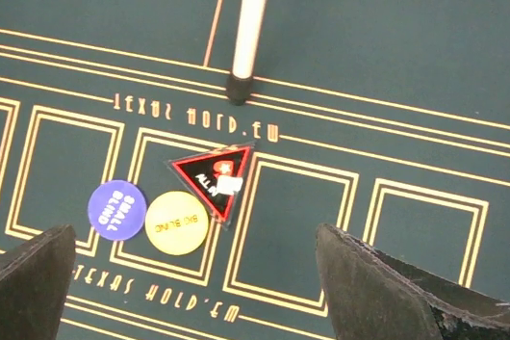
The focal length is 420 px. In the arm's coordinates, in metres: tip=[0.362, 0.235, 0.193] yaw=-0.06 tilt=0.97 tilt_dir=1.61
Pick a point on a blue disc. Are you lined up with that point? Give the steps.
Blue disc: pixel (116, 209)
Where the gripper would land, going straight down: (227, 251)
Offset right in the image ≈ -0.086 m
Offset up in the image ≈ 0.032 m
Image right, in the arm's axes = (cos(yaw), sin(yaw)) = (cos(-0.06), sin(-0.06)) = (0.998, -0.060)
Image up, in the arm's axes = (-sin(yaw), cos(yaw)) = (0.060, 0.998)
Move = offset right · image right + offset up · image up = -0.086 · (0.998, -0.060) + 0.032 · (0.060, 0.998) = (-0.084, 0.037) m
New position = tip + move = (0.362, 0.235) + (-0.084, 0.037) = (0.278, 0.272) m
Distance to move = √((-0.084)² + 0.037²) = 0.092 m
Lined up (within 0.02 m)? 0.092 ≥ 0.02, so no
